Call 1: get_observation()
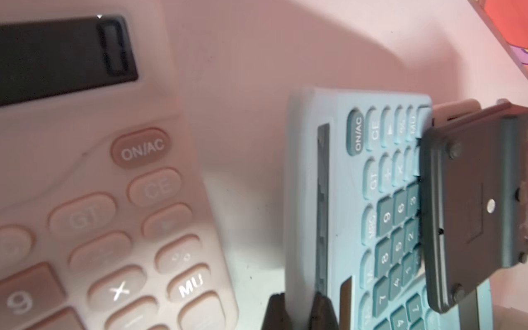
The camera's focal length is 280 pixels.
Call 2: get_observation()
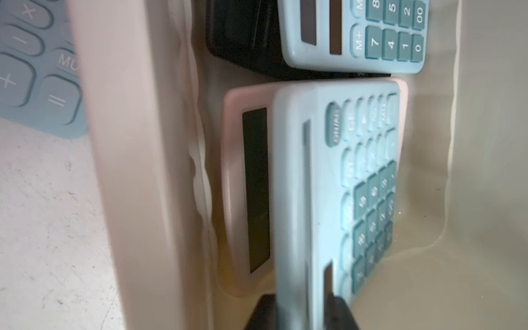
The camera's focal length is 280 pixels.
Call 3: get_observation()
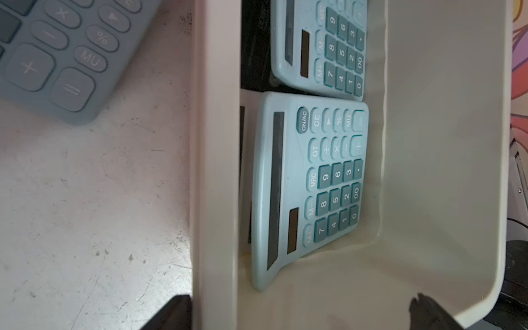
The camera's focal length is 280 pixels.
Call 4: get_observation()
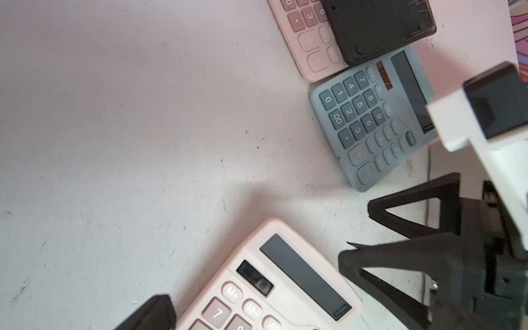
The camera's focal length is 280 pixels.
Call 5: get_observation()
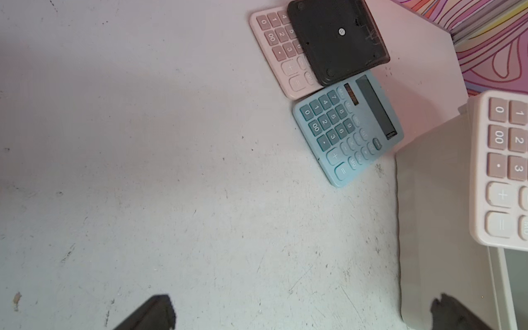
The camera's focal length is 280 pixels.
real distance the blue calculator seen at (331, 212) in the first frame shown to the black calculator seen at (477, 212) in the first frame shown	0.140 m
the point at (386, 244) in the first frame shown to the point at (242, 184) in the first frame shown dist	0.082 m
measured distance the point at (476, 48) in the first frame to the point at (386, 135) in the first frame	0.248 m
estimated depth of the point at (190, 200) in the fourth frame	0.234 m
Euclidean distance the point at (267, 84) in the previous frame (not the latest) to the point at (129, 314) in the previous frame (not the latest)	0.207 m
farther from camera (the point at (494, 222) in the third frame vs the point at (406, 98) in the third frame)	the point at (406, 98) in the third frame
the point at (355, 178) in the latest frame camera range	0.385 m
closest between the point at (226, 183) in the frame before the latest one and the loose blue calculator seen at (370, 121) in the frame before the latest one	the point at (226, 183) in the frame before the latest one
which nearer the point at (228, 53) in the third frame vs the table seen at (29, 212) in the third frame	the point at (228, 53) in the third frame
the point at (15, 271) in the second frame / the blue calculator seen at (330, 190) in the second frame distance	0.201 m
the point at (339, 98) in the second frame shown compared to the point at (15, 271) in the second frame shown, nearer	the point at (339, 98) in the second frame shown
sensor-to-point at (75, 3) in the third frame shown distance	0.178 m
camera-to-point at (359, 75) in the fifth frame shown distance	0.393 m
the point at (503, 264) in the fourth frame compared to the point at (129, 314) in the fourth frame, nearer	the point at (503, 264) in the fourth frame
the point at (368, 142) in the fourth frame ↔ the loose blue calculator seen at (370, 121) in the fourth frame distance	0.023 m
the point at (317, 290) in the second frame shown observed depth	0.088 m
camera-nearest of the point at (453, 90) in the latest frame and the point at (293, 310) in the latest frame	the point at (293, 310) in the latest frame
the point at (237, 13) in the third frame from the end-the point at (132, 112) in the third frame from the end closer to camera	the point at (237, 13) in the third frame from the end
